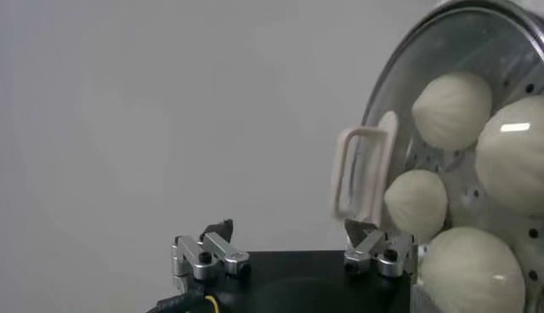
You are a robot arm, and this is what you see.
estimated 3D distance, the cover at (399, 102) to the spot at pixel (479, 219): 6 inches.
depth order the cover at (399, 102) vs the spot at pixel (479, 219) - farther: The cover at (399, 102).
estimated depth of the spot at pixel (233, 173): 22 inches.
